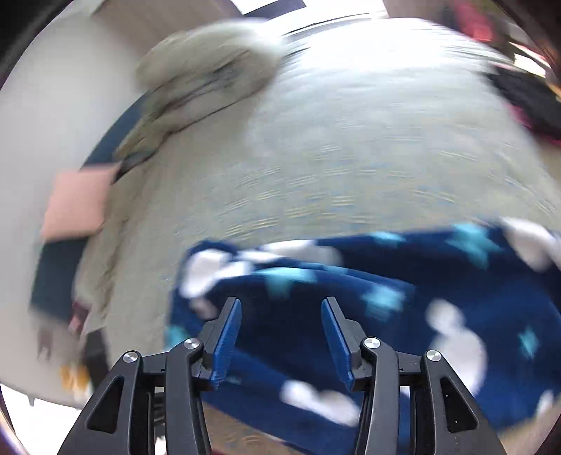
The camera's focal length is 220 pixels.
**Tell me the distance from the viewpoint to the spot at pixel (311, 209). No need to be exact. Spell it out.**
Twenty-eight centimetres.

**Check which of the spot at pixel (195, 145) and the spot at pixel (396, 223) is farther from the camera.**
The spot at pixel (195, 145).

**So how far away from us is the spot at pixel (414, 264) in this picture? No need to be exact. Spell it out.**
Seventeen centimetres.

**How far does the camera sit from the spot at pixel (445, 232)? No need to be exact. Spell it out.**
Seventeen centimetres.

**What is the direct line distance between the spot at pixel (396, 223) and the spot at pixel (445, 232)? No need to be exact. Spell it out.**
Six centimetres.

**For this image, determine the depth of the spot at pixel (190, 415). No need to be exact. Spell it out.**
Four centimetres.

